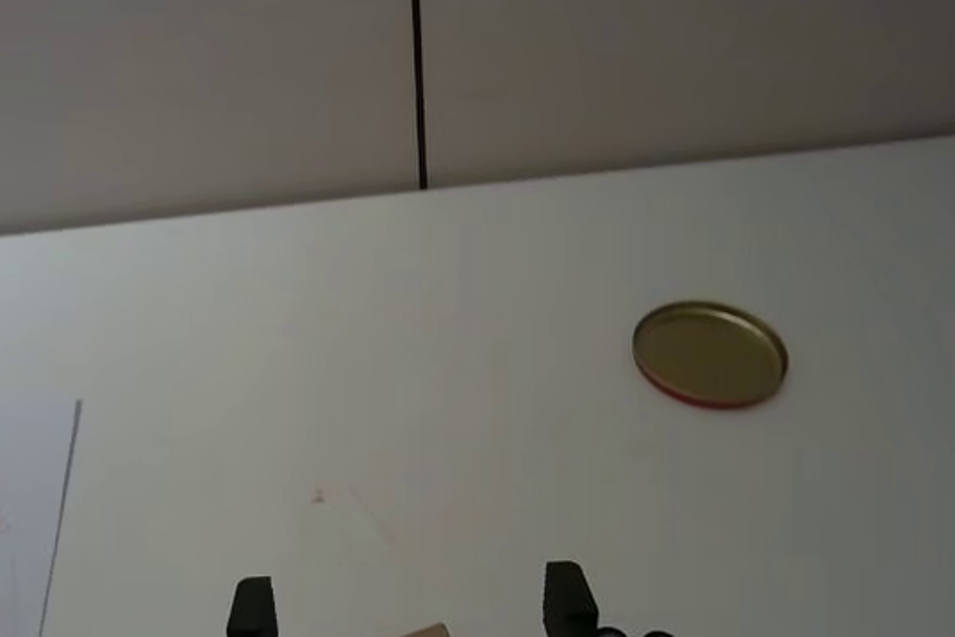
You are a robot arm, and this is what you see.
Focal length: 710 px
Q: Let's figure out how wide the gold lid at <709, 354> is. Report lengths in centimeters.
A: 6.7 centimeters
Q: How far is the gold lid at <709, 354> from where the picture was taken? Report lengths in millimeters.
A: 309 millimeters
